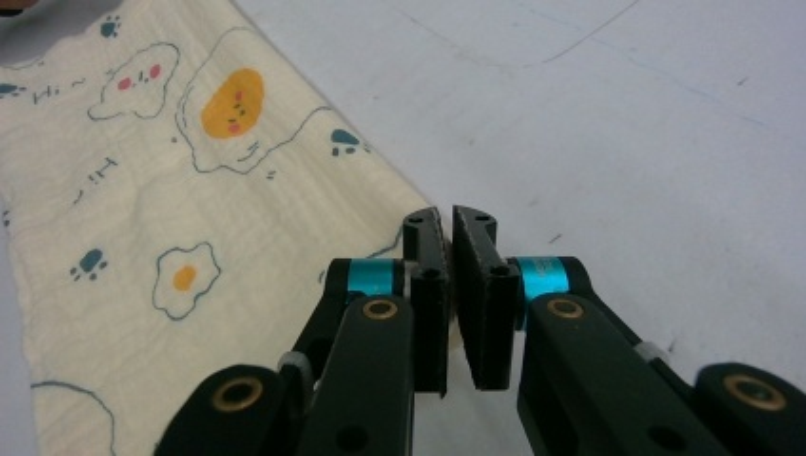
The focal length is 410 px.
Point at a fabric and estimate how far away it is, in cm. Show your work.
Location: (194, 183)
Endpoints: (25, 315), (299, 74)
Span in pixels = √((299 − 25)² + (315 − 74)²) = 365 px
Physical span ≈ 15.2 cm
Depth = focal length × physical span / span in pixels = 410 × 15.2 / 365 = 17.1 cm
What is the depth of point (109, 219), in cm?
18.8
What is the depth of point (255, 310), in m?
0.157
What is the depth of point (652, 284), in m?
0.117
